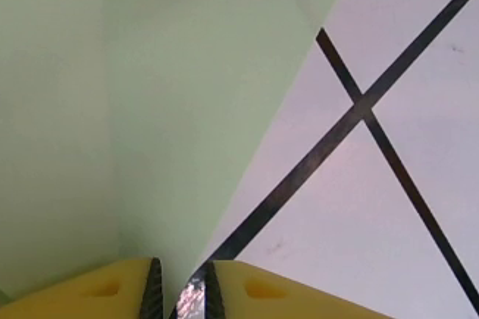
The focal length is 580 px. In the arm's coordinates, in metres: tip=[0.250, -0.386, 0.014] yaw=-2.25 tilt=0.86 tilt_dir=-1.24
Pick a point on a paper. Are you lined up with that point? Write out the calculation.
Paper: pixel (2, 43)
Where the gripper would land if lowered straight down: (160, 282)
Offset right in the picture ≈ -0.029 m
Offset up in the picture ≈ 0.038 m
Picture right, in the arm's axes = (cos(yaw), sin(yaw)) = (cos(-2.25), sin(-2.25)) = (-0.628, -0.778)
Picture up, in the arm's axes = (-sin(yaw), cos(yaw)) = (0.778, -0.628)
Move = offset right × picture right + offset up × picture up = -0.029 × (-0.628, -0.778) + 0.038 × (0.778, -0.628) = (0.048, -0.001) m
New position = tip + move = (0.250, -0.386) + (0.048, -0.001) = (0.298, -0.387) m
Length of the move = √(0.048² + (-0.001)²) = 0.048 m
Lined up (within 0.02 m)? 0.048 ≥ 0.02, so no
